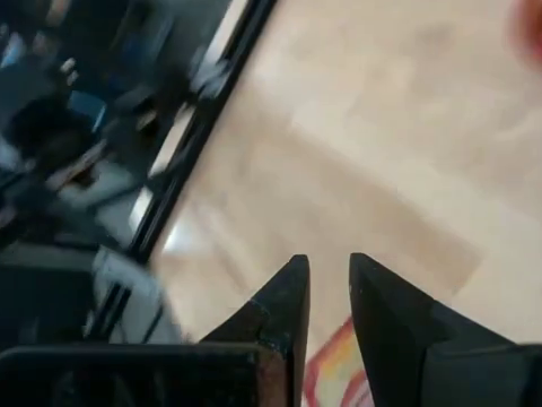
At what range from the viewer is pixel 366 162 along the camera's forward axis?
43.5 cm

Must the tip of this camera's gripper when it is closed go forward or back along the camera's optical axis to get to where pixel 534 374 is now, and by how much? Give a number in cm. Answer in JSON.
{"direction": "back", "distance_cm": 7.4}

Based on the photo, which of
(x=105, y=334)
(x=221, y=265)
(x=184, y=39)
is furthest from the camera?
(x=184, y=39)

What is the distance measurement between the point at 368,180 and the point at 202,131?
0.411m

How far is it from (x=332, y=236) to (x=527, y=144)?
22.5cm

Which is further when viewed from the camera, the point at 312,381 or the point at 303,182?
the point at 303,182

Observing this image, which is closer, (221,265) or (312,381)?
(312,381)

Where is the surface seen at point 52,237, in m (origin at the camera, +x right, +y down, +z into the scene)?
(-0.181, 0.029, 0.312)

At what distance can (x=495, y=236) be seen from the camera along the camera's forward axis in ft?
1.022

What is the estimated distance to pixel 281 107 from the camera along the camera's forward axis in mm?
583

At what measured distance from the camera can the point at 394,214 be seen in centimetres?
39.2

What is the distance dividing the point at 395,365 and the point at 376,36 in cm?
48.3

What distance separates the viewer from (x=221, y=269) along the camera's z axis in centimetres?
60.3

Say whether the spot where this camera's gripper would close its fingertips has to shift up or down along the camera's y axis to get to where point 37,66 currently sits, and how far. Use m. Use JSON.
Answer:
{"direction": "up", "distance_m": 0.118}

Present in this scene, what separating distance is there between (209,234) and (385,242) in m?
0.353

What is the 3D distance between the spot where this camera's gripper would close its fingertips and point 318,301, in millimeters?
351

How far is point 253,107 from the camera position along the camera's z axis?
643 millimetres

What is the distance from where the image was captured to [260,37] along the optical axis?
0.680 metres

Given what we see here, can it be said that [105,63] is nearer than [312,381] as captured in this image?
No

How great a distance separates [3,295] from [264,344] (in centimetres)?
342.1

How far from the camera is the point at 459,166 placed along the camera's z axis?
1.150ft

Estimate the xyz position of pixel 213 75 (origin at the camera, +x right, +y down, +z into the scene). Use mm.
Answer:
(-111, -251, 723)

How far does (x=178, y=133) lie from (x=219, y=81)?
5.96 inches

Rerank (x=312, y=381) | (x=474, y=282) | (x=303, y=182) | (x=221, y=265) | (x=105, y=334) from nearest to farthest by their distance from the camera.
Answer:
(x=474, y=282), (x=312, y=381), (x=303, y=182), (x=221, y=265), (x=105, y=334)

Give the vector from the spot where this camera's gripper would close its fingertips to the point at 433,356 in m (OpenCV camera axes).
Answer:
(0.008, 0.004, -0.054)

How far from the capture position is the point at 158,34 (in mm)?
2802

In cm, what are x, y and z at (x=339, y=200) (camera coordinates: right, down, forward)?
(8.6, -0.3, 45.4)
